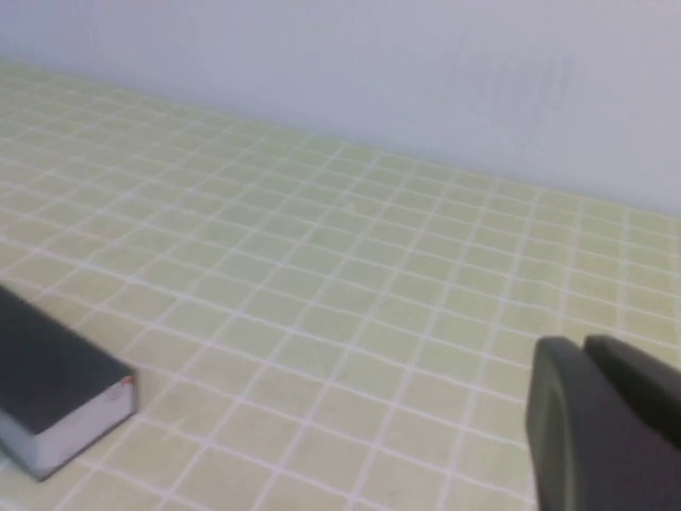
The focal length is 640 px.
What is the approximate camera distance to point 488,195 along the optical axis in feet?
2.342

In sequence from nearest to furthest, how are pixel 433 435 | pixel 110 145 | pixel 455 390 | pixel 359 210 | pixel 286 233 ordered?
pixel 433 435
pixel 455 390
pixel 286 233
pixel 359 210
pixel 110 145

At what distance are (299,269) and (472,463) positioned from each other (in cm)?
23.1

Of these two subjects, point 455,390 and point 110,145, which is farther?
point 110,145

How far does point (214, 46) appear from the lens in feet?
2.692

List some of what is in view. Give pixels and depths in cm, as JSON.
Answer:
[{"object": "case", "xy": [53, 388], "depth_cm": 37.3}]

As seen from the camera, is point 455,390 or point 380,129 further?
point 380,129

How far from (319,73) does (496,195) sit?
262 mm

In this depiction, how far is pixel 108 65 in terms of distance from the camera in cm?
89.3

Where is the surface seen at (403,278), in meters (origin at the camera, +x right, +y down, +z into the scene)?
(0.057, 0.008, 0.563)

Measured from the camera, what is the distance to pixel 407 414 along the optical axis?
0.428 m

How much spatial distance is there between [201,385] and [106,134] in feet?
1.439

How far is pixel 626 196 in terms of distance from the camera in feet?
2.370

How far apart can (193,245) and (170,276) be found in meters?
0.050

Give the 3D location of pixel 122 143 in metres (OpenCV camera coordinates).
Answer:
(-0.246, -0.144, 0.743)

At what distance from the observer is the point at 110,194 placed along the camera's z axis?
64.2cm

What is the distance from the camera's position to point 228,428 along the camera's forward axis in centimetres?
40.6

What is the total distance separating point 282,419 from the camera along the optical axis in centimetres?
41.5
